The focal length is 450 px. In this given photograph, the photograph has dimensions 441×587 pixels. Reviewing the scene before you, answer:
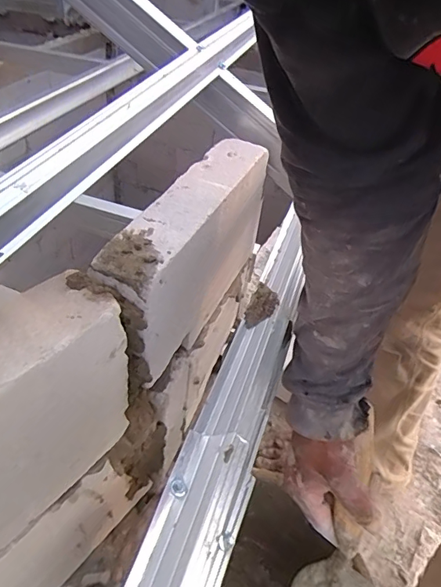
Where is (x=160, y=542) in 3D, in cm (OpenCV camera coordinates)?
(-3.8, 15.3, 29.1)

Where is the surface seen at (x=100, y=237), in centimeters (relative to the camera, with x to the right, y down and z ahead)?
(-23.1, -10.8, 84.2)

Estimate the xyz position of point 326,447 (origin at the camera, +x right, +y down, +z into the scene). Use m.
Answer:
(0.090, 0.131, 0.410)

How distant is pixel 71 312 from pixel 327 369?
0.220 m

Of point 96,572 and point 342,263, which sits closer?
point 342,263

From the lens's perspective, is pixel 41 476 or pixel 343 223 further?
pixel 41 476

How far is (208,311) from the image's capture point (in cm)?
65.9

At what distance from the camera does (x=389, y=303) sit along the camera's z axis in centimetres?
38.1

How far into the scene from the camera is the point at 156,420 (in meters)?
0.552

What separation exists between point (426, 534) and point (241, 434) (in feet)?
1.681

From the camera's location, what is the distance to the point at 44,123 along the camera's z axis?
3.841 feet

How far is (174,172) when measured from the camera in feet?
3.136

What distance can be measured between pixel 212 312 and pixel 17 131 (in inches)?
30.94

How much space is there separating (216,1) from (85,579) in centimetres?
256.5

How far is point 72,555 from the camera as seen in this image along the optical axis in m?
0.554

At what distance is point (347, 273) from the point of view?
367 mm

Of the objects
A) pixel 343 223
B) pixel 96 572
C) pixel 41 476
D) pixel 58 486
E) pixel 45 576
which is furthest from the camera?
pixel 96 572

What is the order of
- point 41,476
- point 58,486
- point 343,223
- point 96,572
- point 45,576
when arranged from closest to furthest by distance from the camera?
point 343,223
point 41,476
point 58,486
point 45,576
point 96,572

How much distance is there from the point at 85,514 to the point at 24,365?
0.287 m

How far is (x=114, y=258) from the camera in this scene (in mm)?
436

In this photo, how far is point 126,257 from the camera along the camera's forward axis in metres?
0.439

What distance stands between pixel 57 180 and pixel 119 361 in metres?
0.173
